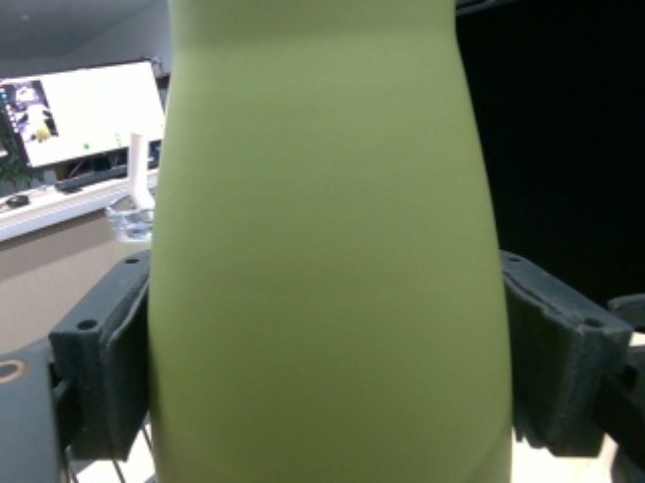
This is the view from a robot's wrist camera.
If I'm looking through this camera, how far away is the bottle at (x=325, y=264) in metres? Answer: 0.059
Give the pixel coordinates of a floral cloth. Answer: Not found.
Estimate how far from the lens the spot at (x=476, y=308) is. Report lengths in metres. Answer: 0.068
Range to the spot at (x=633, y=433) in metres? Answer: 0.068
